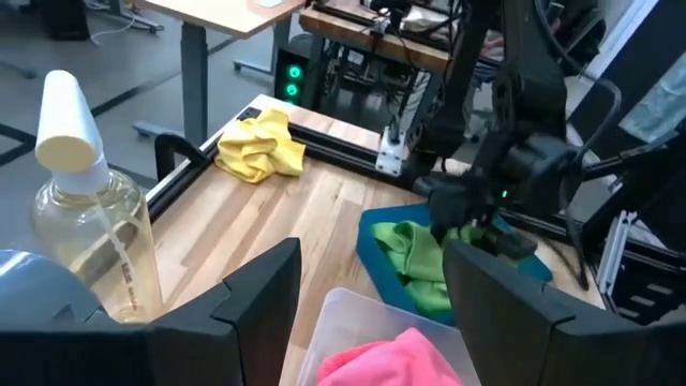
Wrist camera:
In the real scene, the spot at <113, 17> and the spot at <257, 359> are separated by 161.5 inches, point to point.
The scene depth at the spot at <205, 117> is 73.6 inches.
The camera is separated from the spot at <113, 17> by 124.2 inches.
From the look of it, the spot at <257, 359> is 2.7 inches from the camera.
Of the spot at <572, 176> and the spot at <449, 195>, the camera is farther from the spot at <449, 195>.
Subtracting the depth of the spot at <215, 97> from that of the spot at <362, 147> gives -69.7 inches.
